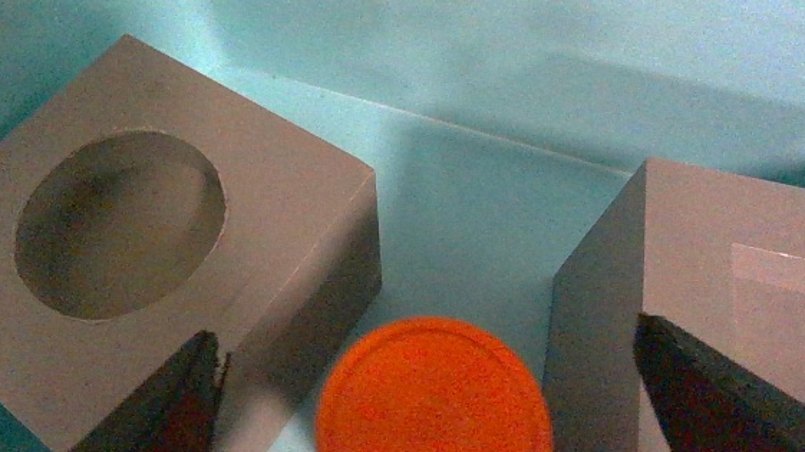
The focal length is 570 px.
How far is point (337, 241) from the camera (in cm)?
14.6
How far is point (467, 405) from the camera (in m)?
0.12
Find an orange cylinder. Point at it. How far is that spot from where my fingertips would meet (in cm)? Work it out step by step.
Where the fingertips would meet: at (401, 336), depth ≈ 10.0 cm
Orange cylinder: at (434, 428), depth ≈ 11.8 cm
Ahead = object depth - fingertip depth = 11.8 - 10.0 = 1.8 cm
Right of the fingertips ≈ 0.8 cm
Down from the fingertips ≈ 2.3 cm
Distance = √(ahead² + right² + down²) = √(1.8² + 0.8² + 2.3²) = 3.0 cm
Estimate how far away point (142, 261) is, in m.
0.14
